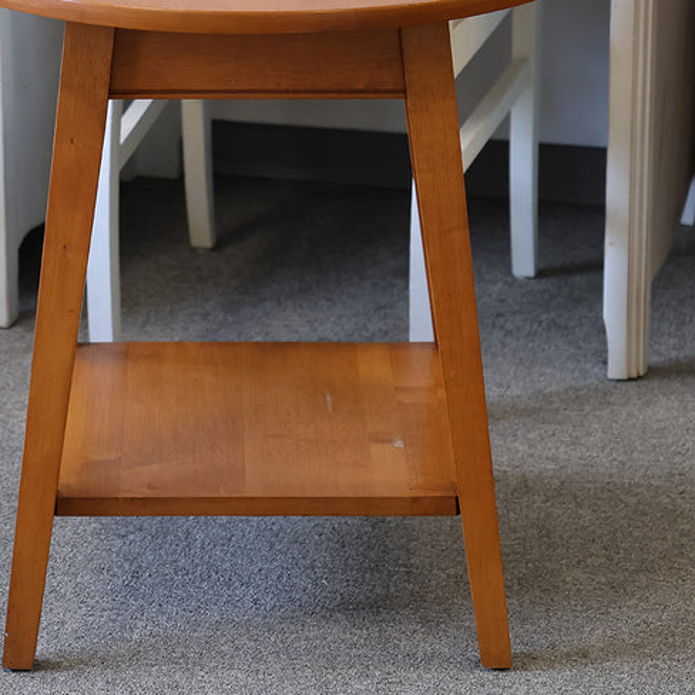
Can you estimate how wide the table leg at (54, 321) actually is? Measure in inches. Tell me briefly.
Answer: In reality, the table leg at (54, 321) is 1.3 in wide.
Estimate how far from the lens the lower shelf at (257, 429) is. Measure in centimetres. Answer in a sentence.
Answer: The range from the camera to the lower shelf at (257, 429) is 182.7 cm.
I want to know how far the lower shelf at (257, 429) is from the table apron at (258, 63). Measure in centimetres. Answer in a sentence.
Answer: The straight-line distance between the lower shelf at (257, 429) and the table apron at (258, 63) is 36.3 cm.
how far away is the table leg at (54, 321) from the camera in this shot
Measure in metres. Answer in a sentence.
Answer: In this image, the depth of the table leg at (54, 321) is roughly 1.677 m.
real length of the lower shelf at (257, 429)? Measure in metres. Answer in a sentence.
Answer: From one end to the other, the lower shelf at (257, 429) is roughly 0.331 m.
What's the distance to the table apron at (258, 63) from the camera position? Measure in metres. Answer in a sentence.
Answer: Seen from the camera, the table apron at (258, 63) lies at a depth of 1.625 m.
